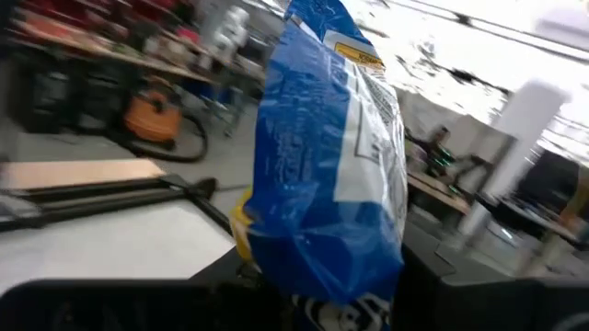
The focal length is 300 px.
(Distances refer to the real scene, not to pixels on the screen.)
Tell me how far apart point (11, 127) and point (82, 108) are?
44.6cm

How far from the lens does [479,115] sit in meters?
3.632

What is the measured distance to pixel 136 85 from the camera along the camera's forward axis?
2.660m

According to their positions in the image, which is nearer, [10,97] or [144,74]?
[10,97]

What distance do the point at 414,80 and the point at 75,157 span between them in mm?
3888

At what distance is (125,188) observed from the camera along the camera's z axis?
22.15 inches

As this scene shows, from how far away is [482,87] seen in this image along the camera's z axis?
11.843 ft

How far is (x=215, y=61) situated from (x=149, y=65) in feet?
2.720

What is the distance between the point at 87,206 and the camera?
475mm

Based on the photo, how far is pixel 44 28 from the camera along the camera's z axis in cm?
211.9

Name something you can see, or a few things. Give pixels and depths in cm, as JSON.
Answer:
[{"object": "packet", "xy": [322, 156], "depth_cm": 6.1}]

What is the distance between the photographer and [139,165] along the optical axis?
684 mm

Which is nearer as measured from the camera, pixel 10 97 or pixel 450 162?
pixel 10 97

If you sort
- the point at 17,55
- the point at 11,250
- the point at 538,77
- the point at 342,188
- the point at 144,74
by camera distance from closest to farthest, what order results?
1. the point at 342,188
2. the point at 11,250
3. the point at 17,55
4. the point at 144,74
5. the point at 538,77

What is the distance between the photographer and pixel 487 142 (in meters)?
3.289

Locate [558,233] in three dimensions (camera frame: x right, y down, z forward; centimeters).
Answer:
(201.2, 51.1, 226.2)

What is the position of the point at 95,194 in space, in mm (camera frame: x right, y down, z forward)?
(-348, 47, 514)

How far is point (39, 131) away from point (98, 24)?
3.712 feet
